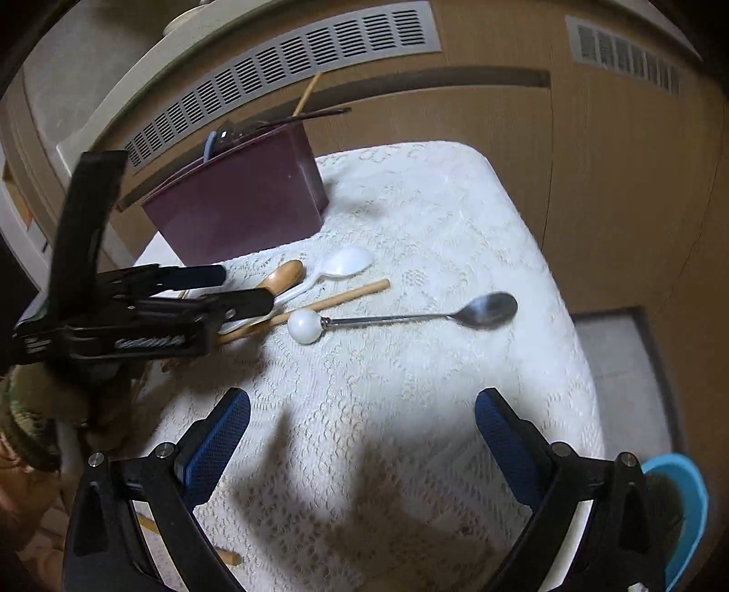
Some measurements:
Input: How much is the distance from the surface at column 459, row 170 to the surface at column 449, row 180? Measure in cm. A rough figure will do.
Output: 3 centimeters
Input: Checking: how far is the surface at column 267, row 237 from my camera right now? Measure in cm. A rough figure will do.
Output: 25 centimeters
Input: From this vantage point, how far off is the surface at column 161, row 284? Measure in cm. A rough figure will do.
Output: 18 centimeters
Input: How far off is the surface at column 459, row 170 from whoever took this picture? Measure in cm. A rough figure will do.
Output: 27 centimeters
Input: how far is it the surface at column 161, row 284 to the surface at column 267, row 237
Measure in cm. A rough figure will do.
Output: 11 centimeters
